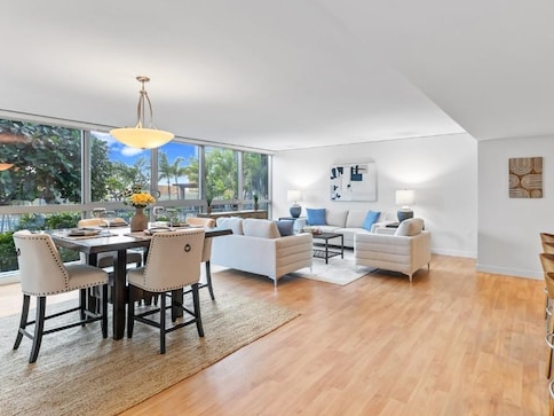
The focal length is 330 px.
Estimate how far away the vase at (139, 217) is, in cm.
326.6
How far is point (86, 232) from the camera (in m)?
3.089
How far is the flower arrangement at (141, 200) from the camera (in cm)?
325.0
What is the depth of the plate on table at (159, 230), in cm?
328.1
